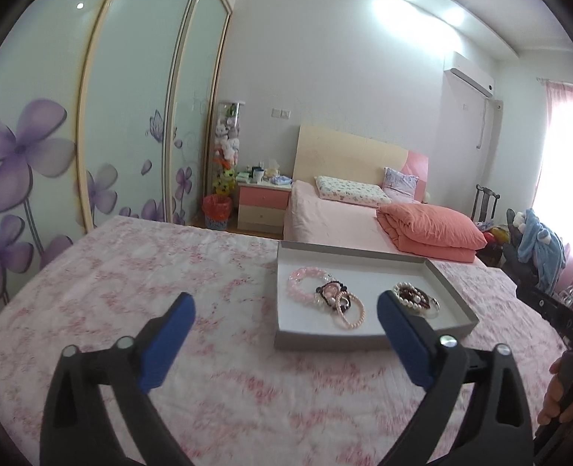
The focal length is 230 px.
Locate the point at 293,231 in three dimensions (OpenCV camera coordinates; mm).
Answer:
(42, -10, 1440)

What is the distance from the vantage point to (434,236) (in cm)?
112.1

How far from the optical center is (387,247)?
1.25m

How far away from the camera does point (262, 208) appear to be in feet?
6.67

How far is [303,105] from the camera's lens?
1972 mm

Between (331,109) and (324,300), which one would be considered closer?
(324,300)

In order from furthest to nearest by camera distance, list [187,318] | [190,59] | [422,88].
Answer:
[422,88], [190,59], [187,318]

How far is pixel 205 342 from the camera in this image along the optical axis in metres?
0.23

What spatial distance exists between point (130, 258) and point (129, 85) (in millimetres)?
982

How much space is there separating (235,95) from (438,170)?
2413 mm

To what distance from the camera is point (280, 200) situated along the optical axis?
2.00 meters

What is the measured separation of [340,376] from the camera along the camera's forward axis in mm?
210

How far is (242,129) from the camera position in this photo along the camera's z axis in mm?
2061

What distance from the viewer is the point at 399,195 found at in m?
2.06

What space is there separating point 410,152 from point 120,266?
259.2 cm

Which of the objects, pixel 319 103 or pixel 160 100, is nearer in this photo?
pixel 160 100

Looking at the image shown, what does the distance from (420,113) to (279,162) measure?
1.69m

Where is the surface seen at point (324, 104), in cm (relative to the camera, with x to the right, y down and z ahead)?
(36.7, -125.5, 196.6)

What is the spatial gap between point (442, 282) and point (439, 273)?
0.076 ft

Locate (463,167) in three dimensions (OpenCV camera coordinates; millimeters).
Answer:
(2279, -836, 2200)

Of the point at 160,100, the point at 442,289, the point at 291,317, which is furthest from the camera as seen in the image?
the point at 160,100

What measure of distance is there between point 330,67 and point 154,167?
184.7 centimetres

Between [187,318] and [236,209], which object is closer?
[187,318]
